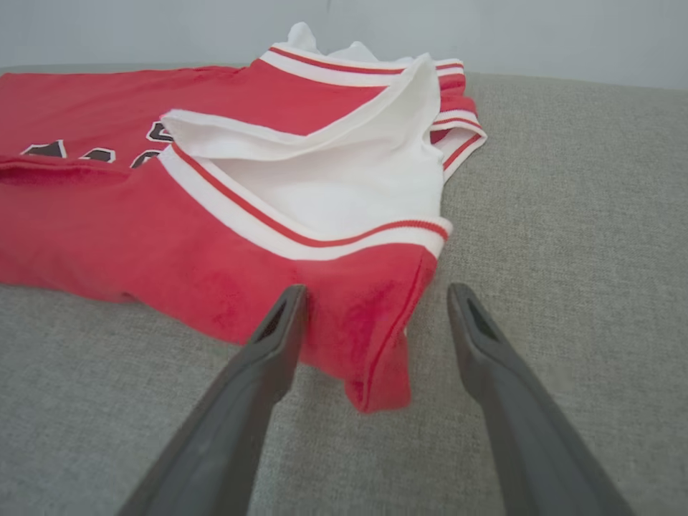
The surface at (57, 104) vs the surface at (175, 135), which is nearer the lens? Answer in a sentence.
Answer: That would be the surface at (175, 135).
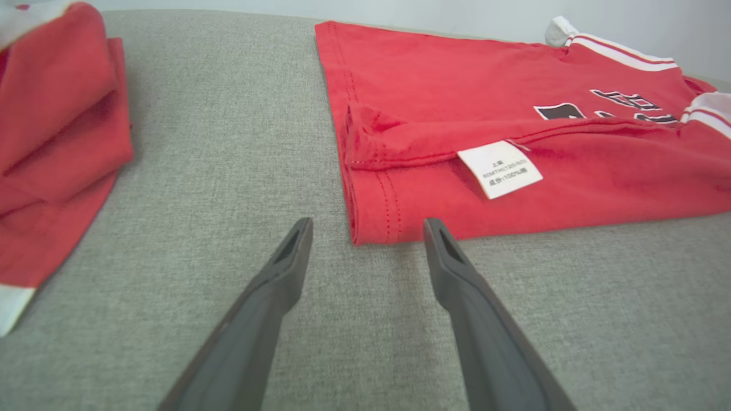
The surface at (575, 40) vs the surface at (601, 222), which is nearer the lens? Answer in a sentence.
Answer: That would be the surface at (601, 222).
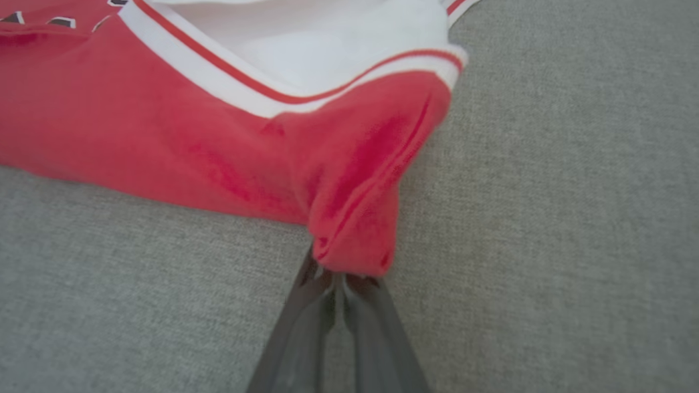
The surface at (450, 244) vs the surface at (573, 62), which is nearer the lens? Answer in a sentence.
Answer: That would be the surface at (450, 244).
